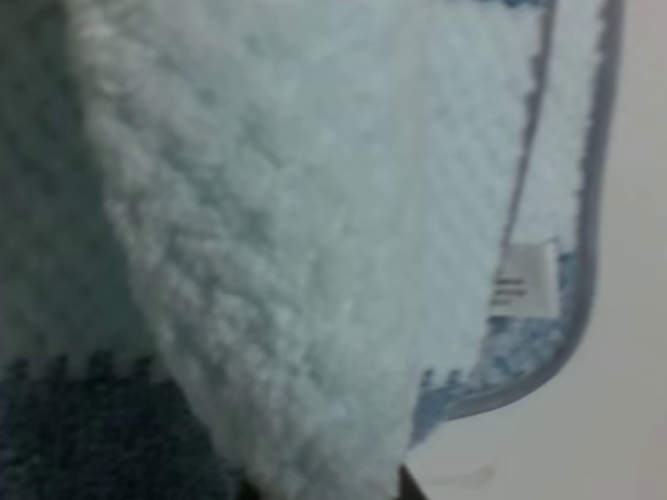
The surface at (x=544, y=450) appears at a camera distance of 28 cm.
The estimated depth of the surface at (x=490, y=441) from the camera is 27 cm.
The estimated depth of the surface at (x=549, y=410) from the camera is 28 cm.
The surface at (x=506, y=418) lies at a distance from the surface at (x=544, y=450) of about 2 cm.
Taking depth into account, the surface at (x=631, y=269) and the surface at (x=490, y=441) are 7 cm apart.
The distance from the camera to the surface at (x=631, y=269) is 27 cm.
